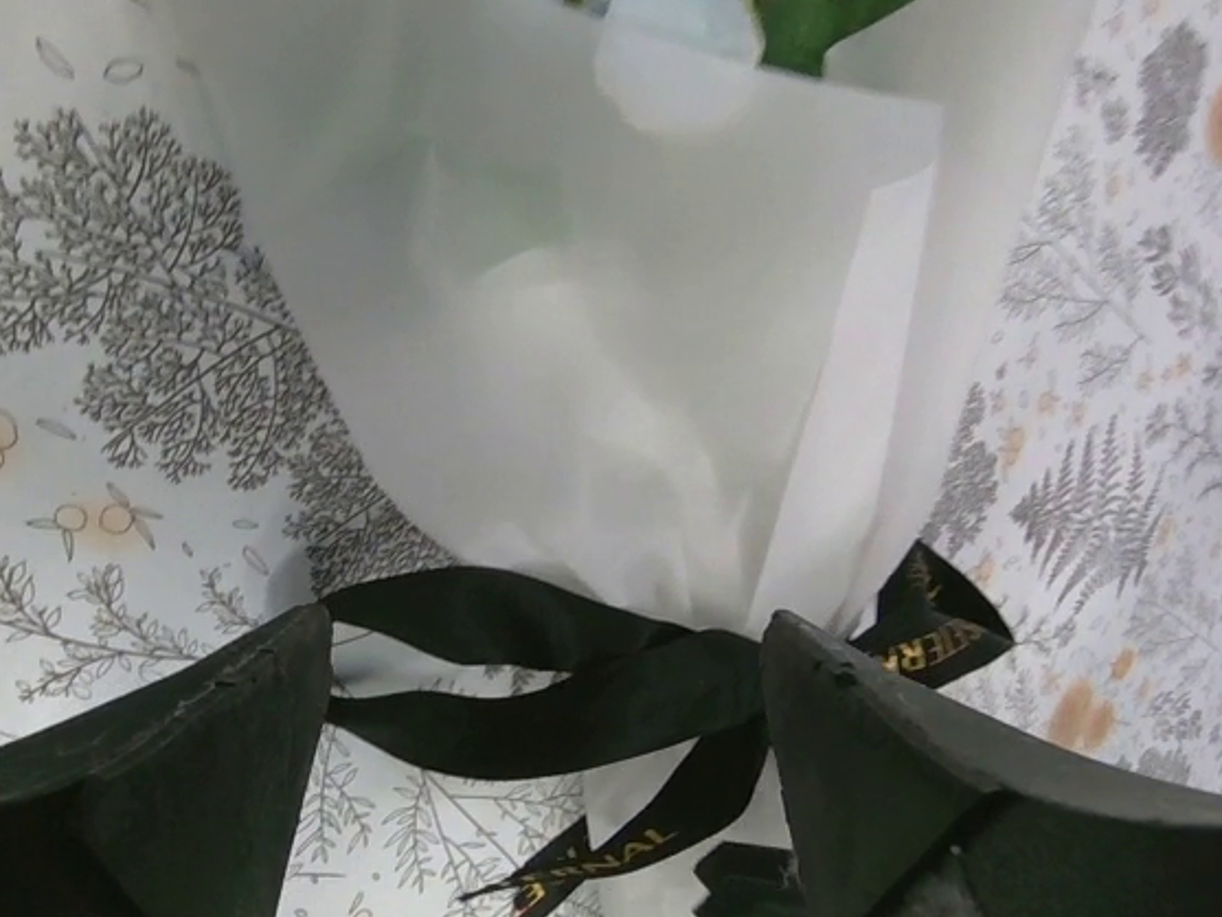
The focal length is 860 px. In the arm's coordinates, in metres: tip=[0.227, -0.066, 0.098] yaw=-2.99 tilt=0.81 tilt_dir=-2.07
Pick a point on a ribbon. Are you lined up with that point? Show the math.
Ribbon: pixel (505, 714)
Spot straight below the gripper: (361, 514)
Error right in the picture ≈ 0.026 m
Error up in the picture ≈ -0.050 m
Picture right, in the arm's axes = (cos(yaw), sin(yaw)) = (cos(-2.99), sin(-2.99)) = (-0.989, -0.151)
Picture up, in the arm's axes = (-sin(yaw), cos(yaw)) = (0.151, -0.989)
Move = error right · picture right + error up · picture up = 0.026 · (-0.989, -0.151) + (-0.050) · (0.151, -0.989) = (-0.033, 0.046) m
Target = tip + move = (0.227, -0.066) + (-0.033, 0.046) = (0.194, -0.020) m
Length of the move = √((-0.033)² + 0.046²) = 0.057 m
Lined up (within 0.02 m)? 0.057 ≥ 0.02, so no
